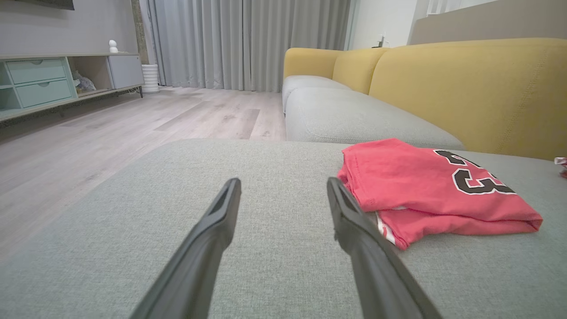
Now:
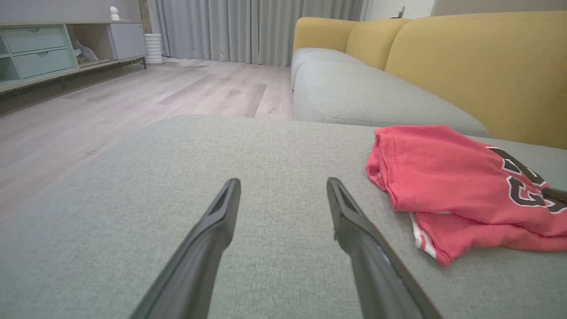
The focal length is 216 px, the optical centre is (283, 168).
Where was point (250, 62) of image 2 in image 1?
[242, 89]
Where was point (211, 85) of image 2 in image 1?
[206, 111]
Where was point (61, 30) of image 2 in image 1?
[63, 62]
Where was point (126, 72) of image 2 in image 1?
[122, 100]
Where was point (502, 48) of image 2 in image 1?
[468, 72]
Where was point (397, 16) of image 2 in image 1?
[377, 45]
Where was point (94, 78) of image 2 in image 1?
[92, 106]
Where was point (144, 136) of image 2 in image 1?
[154, 157]
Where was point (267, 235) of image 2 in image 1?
[269, 231]
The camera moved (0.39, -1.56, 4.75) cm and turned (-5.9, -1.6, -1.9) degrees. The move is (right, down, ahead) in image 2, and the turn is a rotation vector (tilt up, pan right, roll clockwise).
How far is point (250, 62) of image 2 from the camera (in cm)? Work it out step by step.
Match in image 1: (242, 89)
Lens distortion: small
Corrected for the turn = (242, 89) rotated by (5.9, 1.6, 1.9) degrees = (250, 62)
Parallax in x = 250 − 250 = 0 px, too small to triangulate
Estimated depth ≈ 344.4 cm
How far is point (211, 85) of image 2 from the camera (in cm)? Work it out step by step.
Match in image 1: (206, 111)
Lens distortion: small
Corrected for the turn = (206, 111) rotated by (5.9, 1.6, 1.9) degrees = (213, 85)
Parallax in x = 213 − 211 = 2 px, too small to triangulate
Estimated depth ≈ 206.3 cm
